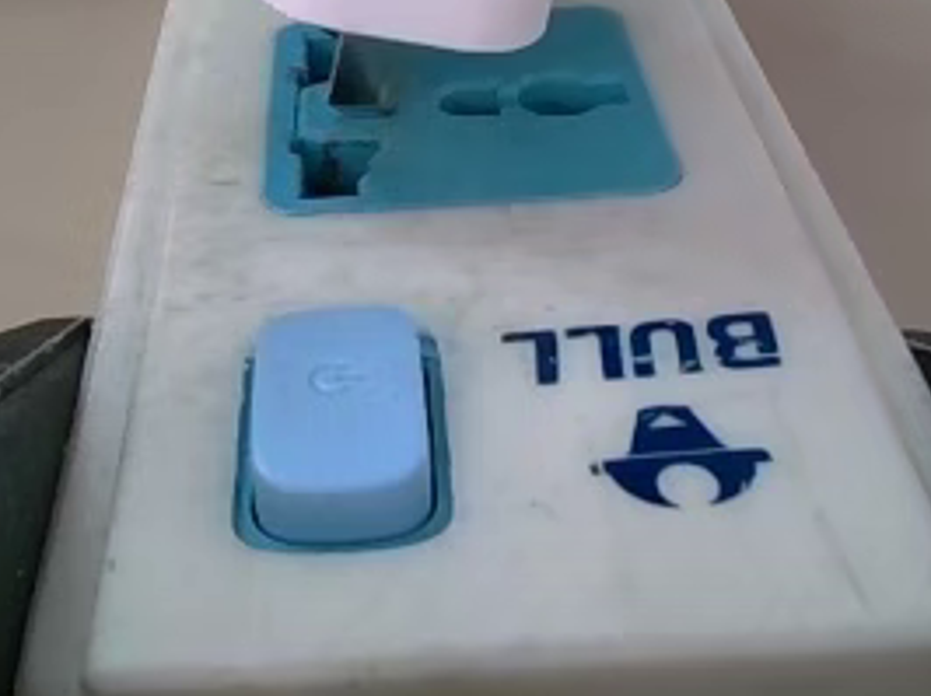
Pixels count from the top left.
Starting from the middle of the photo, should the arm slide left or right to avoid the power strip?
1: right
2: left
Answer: 2
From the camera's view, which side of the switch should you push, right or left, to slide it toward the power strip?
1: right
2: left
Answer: 2
